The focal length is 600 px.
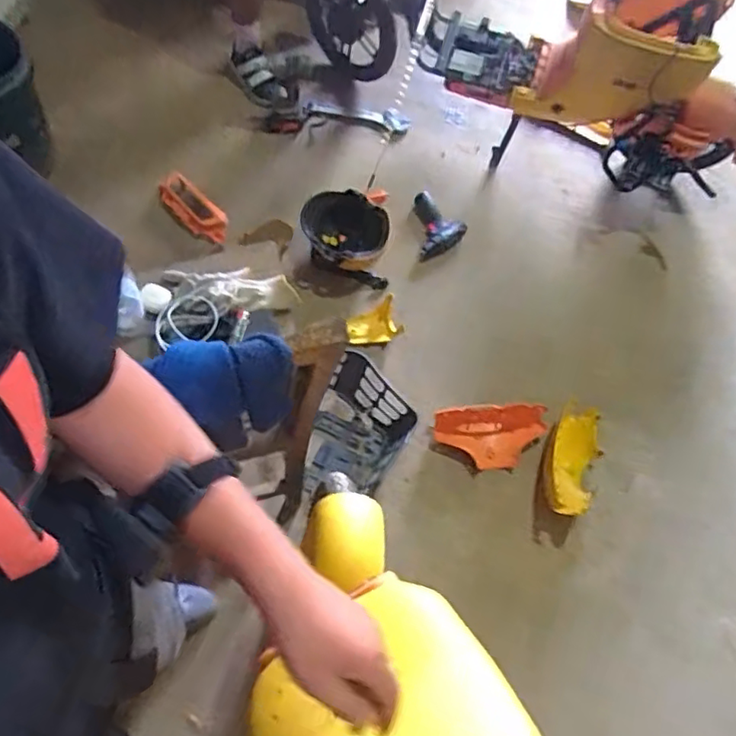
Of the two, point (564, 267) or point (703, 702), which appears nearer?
point (703, 702)

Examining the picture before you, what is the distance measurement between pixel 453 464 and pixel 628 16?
4.554 feet

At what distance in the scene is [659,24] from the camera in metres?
1.75

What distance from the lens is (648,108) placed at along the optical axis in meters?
1.69

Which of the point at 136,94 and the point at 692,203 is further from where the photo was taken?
the point at 136,94

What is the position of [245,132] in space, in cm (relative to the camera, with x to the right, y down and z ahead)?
(-41.1, -79.3, 202.9)

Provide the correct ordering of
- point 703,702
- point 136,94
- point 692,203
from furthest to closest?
1. point 136,94
2. point 692,203
3. point 703,702

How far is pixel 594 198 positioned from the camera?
197.6 cm

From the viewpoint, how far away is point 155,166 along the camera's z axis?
2072 millimetres

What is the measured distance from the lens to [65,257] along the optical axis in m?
0.40

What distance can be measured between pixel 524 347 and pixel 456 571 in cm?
62.6

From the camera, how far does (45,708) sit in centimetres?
41.4

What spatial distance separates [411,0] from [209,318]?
1.25 m

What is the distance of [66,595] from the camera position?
40.6cm

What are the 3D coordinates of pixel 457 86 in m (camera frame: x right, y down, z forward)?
(0.286, -0.899, 1.926)

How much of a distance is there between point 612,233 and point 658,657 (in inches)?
47.71

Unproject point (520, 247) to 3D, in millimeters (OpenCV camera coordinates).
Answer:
(459, -364, 1820)

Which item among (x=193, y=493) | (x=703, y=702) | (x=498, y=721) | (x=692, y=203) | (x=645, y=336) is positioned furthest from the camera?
(x=692, y=203)

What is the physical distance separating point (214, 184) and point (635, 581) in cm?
176.6

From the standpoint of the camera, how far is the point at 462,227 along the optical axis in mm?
1834

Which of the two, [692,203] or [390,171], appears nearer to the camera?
[692,203]

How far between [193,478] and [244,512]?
48 millimetres

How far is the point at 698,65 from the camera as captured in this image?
1.54m
